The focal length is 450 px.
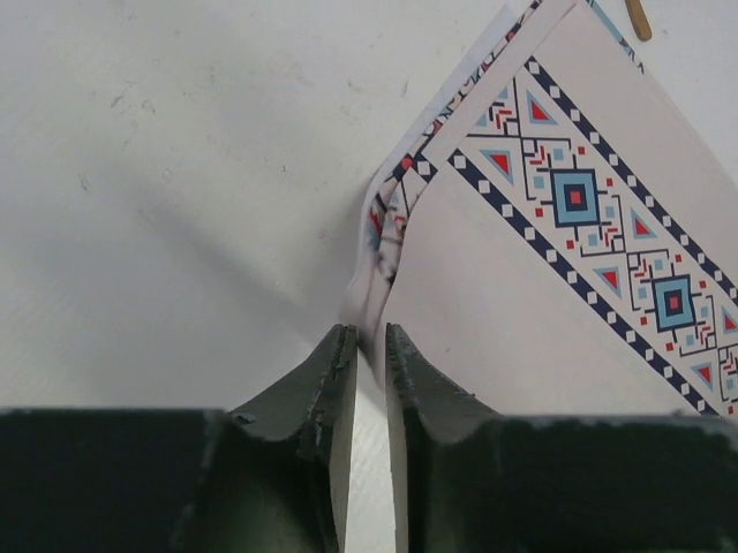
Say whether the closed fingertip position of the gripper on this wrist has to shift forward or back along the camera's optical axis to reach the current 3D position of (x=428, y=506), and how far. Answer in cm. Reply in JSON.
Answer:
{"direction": "back", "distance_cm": 9.1}

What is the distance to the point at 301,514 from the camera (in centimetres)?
6.0

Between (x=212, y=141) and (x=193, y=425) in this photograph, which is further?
(x=212, y=141)

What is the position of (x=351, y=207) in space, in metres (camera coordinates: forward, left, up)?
(0.210, 0.009, 0.034)

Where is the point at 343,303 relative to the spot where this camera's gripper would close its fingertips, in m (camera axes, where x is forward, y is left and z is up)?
(0.057, 0.012, 0.008)

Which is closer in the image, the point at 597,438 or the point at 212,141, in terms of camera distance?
the point at 597,438

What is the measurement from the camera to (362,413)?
0.673 feet

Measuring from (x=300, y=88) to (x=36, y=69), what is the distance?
10.2 cm

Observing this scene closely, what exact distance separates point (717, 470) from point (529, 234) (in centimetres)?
22.6

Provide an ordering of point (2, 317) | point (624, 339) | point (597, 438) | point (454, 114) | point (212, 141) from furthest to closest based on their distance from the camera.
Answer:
point (624, 339)
point (454, 114)
point (212, 141)
point (2, 317)
point (597, 438)

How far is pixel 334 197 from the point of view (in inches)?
8.20

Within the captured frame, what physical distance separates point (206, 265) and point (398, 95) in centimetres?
12.4

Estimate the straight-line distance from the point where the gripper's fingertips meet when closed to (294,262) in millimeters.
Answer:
66

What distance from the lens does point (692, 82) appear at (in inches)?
11.90

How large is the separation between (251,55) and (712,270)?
0.308 m

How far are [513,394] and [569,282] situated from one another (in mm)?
71

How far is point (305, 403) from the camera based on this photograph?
0.082 m

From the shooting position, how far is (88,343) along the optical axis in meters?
0.170

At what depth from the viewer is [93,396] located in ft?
0.557

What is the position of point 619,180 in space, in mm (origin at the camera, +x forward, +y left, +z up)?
(271, -151, 61)

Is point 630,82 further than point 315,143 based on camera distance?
Yes

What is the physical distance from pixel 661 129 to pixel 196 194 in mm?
285

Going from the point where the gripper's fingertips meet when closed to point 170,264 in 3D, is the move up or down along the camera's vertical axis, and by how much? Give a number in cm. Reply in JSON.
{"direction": "up", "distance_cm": 2.5}

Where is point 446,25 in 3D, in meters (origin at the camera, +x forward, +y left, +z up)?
(0.236, -0.041, 0.134)

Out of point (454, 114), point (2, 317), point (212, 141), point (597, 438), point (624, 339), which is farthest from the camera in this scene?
point (624, 339)

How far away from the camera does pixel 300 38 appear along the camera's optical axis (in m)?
0.208

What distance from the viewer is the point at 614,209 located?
26.7cm
